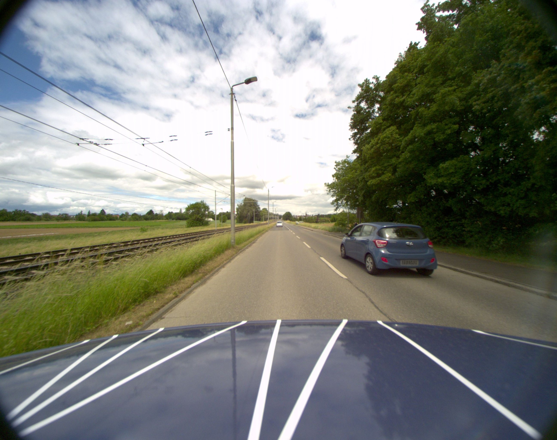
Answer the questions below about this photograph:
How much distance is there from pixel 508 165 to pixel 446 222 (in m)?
4.54

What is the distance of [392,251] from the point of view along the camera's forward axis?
4.46 metres

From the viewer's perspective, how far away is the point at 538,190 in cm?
632

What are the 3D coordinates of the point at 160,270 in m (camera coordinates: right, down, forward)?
(-2.58, 1.04, 4.23)

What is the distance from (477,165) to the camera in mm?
7770

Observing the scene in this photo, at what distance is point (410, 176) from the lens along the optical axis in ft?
35.2

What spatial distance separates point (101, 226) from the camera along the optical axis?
7761 cm

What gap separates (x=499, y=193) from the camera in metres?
7.63

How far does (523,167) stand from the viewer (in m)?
6.94

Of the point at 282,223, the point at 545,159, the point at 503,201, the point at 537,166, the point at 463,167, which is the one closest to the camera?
the point at 545,159

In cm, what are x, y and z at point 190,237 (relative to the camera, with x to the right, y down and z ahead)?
(-954, 160, 2082)

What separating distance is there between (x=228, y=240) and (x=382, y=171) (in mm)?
10752

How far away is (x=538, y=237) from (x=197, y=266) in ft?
40.0

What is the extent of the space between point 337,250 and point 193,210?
60998mm

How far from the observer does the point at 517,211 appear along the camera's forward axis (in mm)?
6946

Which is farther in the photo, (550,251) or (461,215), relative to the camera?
(461,215)

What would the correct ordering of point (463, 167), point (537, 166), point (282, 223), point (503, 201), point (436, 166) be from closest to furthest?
point (537, 166) → point (503, 201) → point (463, 167) → point (436, 166) → point (282, 223)

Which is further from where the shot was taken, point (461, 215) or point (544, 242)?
point (461, 215)

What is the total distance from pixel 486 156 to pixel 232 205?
11.0 meters

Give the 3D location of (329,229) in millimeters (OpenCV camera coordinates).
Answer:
(7882, 1180, 31137)

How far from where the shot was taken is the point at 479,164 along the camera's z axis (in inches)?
310

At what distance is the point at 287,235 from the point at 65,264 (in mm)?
17045

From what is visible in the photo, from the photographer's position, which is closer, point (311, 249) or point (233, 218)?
point (233, 218)
